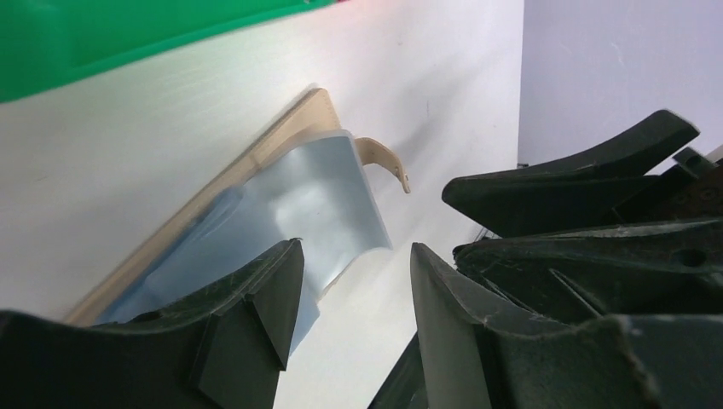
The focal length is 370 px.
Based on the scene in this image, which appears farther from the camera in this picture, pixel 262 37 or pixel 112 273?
pixel 262 37

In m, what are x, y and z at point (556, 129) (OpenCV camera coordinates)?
(0.297, -0.124, 0.576)

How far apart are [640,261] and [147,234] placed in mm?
185

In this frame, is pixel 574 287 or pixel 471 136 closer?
pixel 574 287

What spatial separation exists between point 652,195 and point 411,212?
6.45 inches

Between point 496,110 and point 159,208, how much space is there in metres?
0.413

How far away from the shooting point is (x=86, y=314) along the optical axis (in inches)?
4.81

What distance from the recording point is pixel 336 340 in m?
0.251

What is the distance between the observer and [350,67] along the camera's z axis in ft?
0.698

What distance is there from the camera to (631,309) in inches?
6.04

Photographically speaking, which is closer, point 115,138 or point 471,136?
point 115,138

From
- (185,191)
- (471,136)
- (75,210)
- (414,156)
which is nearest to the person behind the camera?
(75,210)

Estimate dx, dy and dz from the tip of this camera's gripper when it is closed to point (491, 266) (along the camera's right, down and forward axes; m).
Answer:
(0.056, 0.007, 0.002)

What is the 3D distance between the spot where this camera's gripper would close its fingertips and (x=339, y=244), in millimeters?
62

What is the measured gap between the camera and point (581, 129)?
0.557 m

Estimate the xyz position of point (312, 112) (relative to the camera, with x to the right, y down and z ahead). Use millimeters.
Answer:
(-28, -50, 192)

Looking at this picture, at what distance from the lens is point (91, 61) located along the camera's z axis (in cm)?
8.5

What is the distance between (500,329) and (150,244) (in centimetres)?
12.7

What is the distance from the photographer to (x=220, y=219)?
5.91 inches

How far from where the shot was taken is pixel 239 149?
16.2 centimetres

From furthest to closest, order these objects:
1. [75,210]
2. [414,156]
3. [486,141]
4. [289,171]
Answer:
[486,141] → [414,156] → [289,171] → [75,210]

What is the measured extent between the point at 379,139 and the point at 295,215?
0.306 ft

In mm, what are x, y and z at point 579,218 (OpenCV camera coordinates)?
(115, 5, 199)

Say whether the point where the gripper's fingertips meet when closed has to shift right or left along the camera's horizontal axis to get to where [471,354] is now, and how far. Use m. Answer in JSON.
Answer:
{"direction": "right", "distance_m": 0.023}

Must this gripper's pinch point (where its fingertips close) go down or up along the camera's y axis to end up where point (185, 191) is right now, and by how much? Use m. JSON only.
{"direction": "up", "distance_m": 0.023}

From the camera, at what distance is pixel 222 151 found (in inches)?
6.10

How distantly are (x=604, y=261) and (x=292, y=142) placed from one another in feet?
0.479
